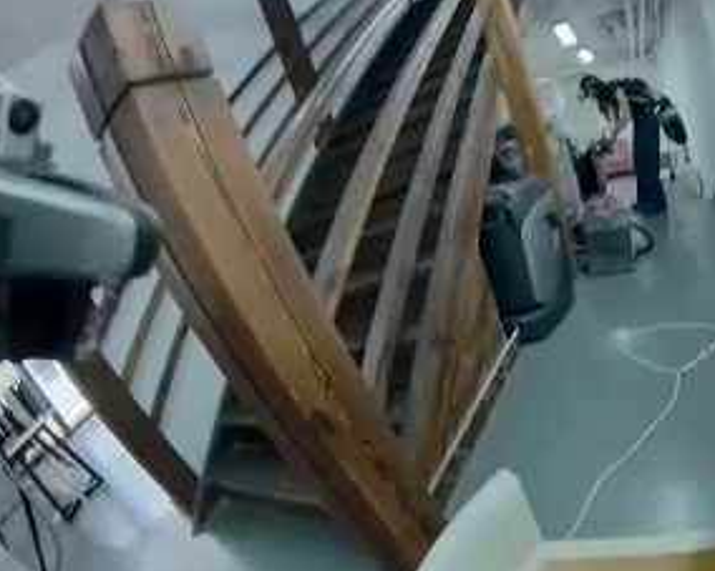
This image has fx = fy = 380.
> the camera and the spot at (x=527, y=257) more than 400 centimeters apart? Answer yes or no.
No
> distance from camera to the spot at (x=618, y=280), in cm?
The spot at (x=618, y=280) sits about 191.8 centimeters away.
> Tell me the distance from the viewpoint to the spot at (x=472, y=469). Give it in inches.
About 44.0 inches from the camera.
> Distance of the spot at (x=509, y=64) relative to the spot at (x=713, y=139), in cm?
Somewhere around 199.1 centimeters.
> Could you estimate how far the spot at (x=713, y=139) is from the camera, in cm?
The depth is 232.5 centimeters.
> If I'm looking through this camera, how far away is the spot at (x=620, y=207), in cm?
Roughly 194.6 centimeters from the viewpoint.
